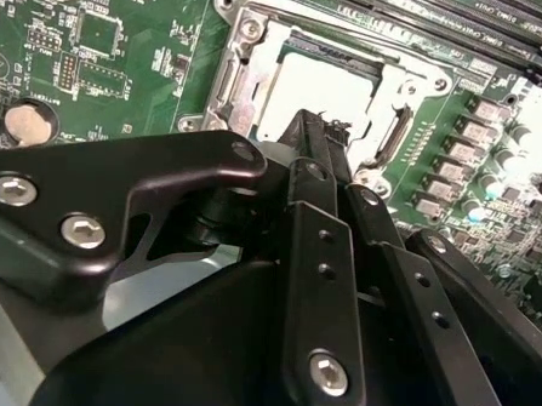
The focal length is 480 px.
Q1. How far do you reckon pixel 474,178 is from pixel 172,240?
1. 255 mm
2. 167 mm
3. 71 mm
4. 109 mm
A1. 2

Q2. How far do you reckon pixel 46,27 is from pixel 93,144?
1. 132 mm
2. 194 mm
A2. 1

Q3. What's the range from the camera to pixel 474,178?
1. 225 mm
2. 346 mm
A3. 1

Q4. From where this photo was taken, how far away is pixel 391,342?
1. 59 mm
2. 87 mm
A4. 2

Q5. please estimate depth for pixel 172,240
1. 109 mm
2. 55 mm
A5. 1

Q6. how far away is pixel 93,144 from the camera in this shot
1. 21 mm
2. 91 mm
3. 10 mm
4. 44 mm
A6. 2

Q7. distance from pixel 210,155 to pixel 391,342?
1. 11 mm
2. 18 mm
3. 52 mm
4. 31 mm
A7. 3

